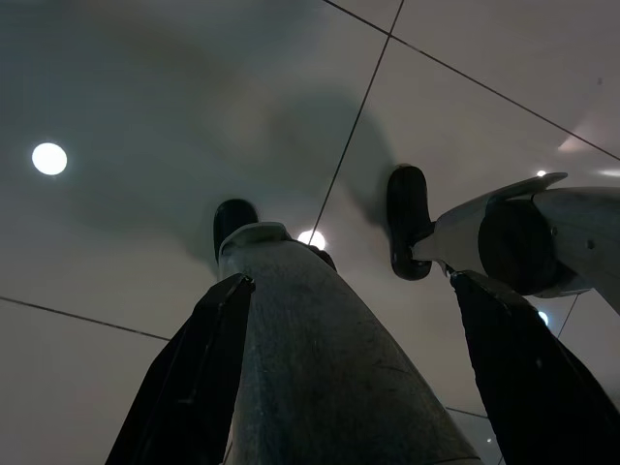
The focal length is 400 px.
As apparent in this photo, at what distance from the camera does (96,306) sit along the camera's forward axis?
1.878 feet

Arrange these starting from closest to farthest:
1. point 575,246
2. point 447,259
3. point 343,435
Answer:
point 343,435
point 575,246
point 447,259

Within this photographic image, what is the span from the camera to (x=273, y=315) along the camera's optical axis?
15.2cm

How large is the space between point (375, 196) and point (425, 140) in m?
0.127

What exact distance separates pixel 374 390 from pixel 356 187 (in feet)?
1.787

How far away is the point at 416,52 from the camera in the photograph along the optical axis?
0.626m

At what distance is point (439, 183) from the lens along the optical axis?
68.0 centimetres

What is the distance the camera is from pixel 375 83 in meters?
0.619

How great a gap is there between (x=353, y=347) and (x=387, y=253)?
0.567m

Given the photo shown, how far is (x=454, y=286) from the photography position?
116 mm

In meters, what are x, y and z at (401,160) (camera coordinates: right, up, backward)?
(0.147, 0.117, -0.654)

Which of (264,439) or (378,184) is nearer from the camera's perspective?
(264,439)

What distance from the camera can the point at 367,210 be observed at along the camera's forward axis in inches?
25.83

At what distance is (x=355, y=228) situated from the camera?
2.155 feet

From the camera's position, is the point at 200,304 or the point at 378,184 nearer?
the point at 200,304

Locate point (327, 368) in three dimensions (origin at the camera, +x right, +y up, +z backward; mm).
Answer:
(5, -43, -122)

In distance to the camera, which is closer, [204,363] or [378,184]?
[204,363]

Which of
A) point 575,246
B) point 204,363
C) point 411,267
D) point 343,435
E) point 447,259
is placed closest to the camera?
point 204,363

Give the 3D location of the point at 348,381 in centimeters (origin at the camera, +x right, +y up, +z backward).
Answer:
(1.0, -4.5, -11.7)

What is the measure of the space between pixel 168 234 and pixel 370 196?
12.78 inches

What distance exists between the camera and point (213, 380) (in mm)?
80

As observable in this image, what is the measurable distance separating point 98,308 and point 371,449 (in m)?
0.583

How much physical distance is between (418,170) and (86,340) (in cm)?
57.3
